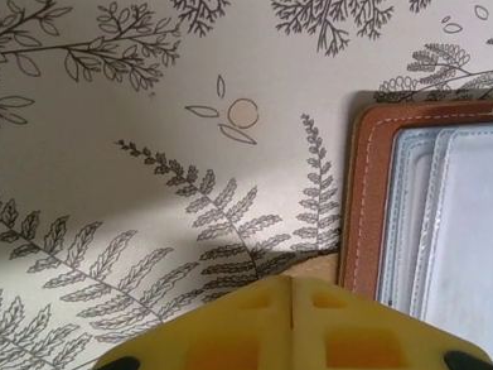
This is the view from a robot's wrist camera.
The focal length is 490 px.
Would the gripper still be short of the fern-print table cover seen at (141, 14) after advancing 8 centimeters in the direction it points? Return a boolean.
False
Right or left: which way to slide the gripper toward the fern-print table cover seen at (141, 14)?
Left.
